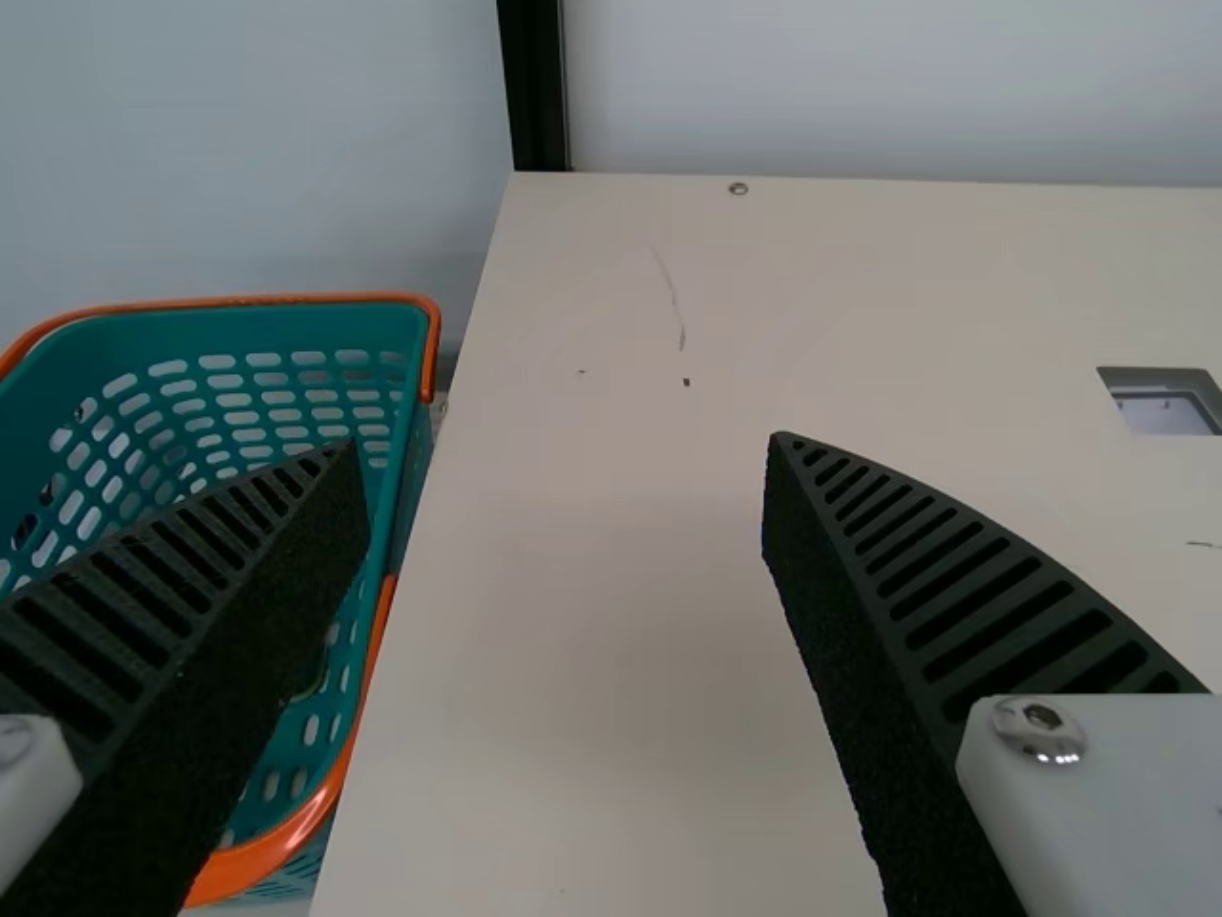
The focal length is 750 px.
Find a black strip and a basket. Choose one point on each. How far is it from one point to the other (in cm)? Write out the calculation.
Black strip: pixel (537, 119), depth ≈ 53.0 cm
Basket: pixel (134, 405), depth ≈ 55.1 cm
Offset across the image ≈ 36.5 cm
Depth offset = 55.1 − 53.0 = 2.1 cm
Distance = √(offset across the image² + depth offset²) = √(36.5² + 2.1²) = 36.6 cm
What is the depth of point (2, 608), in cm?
8.3
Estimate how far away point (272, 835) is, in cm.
28.5
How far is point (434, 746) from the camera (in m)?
0.28
